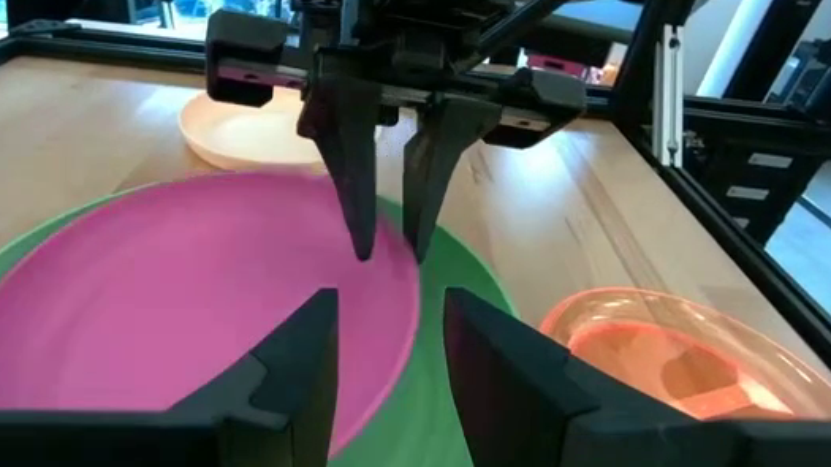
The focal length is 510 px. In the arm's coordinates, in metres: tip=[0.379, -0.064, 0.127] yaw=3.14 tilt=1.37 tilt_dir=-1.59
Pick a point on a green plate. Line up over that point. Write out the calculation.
Green plate: at (406, 459)
Spot straight below the gripper: below the picture
Error right in the picture ≈ 0.031 m
Error up in the picture ≈ 0.049 m
Picture right, in the arm's axes = (cos(yaw), sin(yaw)) = (cos(3.14), sin(3.14)) = (-1.000, 0.002)
Picture up, in the arm's axes = (-sin(yaw), cos(yaw)) = (-0.002, -1.000)
Move = error right * picture right + error up * picture up = 0.031 * (-1.000, 0.002) + 0.049 * (-0.002, -1.000) = (-0.031, -0.049) m
Target = tip + move = (0.379, -0.064) + (-0.031, -0.049) = (0.348, -0.113) m
Distance to move = sqrt((-0.031)^2 + (-0.049)^2) = 0.058 m
Lined up before moving (within 0.02 m)? 0.058 >= 0.02, so no
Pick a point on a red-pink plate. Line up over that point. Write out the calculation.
Red-pink plate: at (152, 292)
Spot straight below the gripper: below the picture
Error right in the picture ≈ -0.099 m
Error up in the picture ≈ 0.127 m
Picture right, in the arm's axes = (cos(yaw), sin(yaw)) = (cos(3.14), sin(3.14)) = (-1.000, 0.002)
Picture up, in the arm's axes = (-sin(yaw), cos(yaw)) = (-0.002, -1.000)
Move = error right * picture right + error up * picture up = -0.099 * (-1.000, 0.002) + 0.127 * (-0.002, -1.000) = (0.099, -0.127) m
Target = tip + move = (0.379, -0.064) + (0.099, -0.127) = (0.478, -0.191) m
Distance to move = sqrt(0.099^2 + (-0.127)^2) = 0.161 m
Lined up before moving (within 0.02 m)? 0.161 >= 0.02, so no
